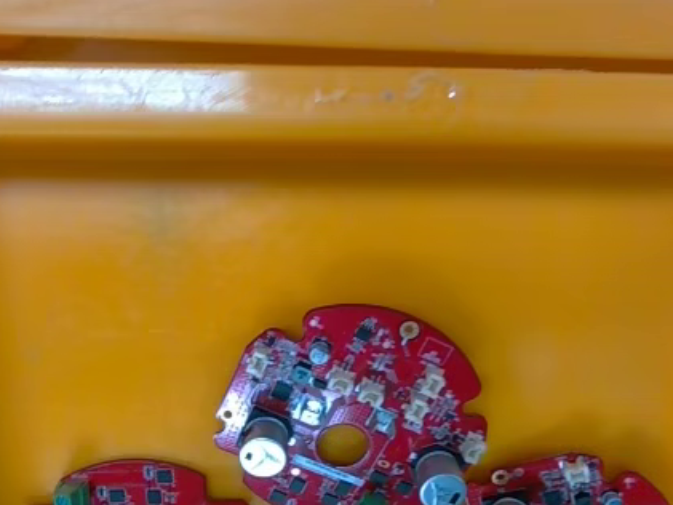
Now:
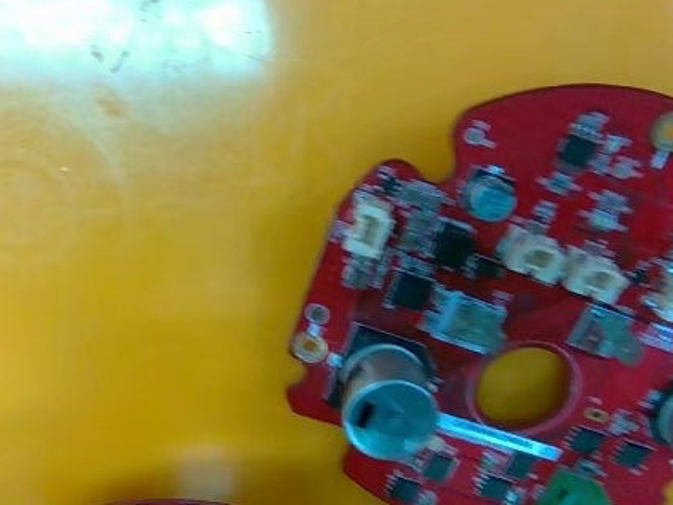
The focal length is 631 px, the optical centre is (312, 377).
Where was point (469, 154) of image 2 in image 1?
[310, 330]
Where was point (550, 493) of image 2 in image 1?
[358, 504]
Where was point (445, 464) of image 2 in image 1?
[300, 483]
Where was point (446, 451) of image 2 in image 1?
[301, 476]
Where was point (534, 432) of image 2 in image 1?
[349, 469]
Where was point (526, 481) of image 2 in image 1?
[347, 497]
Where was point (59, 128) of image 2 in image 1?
[106, 291]
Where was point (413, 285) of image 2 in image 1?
[283, 388]
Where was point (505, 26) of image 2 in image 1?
[339, 264]
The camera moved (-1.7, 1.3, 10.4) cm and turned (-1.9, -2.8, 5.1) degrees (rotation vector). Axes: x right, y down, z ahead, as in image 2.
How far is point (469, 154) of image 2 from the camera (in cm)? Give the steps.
Match in image 1: (310, 330)
Lens distortion: small
Corrected for the turn = (310, 330) rotated by (1.9, 2.8, -5.1) degrees = (336, 308)
Disparity in y = 308 - 154 = 154 px
Pixels from centre = 308 - 377 = -69 px
Depth = (focal length * move down - pixels from centre * move ahead) / disparity = (631 * 1.3 - (-69) * 10.4) / 154 = (820.3 - (-717.6)) / 154 = 1537.9 / 154 = 10.0 cm
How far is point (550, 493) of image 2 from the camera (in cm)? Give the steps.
Match in image 1: (358, 504)
Lens distortion: small
Corrected for the turn = (358, 504) rotated by (1.9, 2.8, -5.1) degrees = (399, 477)
Disparity in x = 399 - 550 = -151 px
Pixels from centre = 399 - 312 = 87 px
Depth = (focal length * move right - pixels from centre * move ahead) / disparity = (631 * (-1.7) - 87 * 10.4) / (-151) = (-1072.7 - 904.8) / (-151) = -1977.5 / (-151) = 13.1 cm
